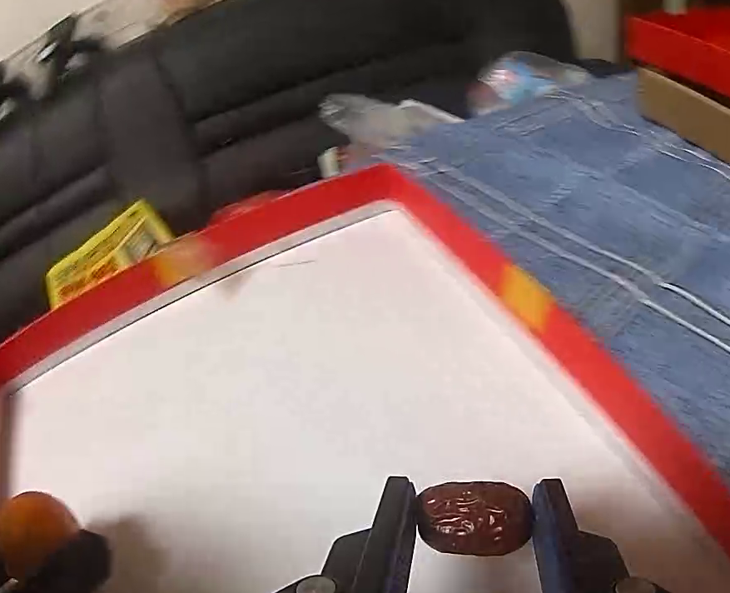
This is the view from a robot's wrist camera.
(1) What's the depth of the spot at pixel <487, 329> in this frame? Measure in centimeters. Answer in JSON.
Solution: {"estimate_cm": 20.5}
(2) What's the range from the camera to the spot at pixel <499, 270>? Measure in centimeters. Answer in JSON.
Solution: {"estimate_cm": 20.0}
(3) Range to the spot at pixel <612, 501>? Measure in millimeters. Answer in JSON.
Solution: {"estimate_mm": 138}
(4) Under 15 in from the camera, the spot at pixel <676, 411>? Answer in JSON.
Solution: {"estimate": true}
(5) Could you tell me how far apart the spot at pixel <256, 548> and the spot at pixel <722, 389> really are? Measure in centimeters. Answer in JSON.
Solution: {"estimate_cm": 18.3}
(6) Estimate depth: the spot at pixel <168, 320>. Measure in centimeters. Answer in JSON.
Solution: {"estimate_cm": 25.3}
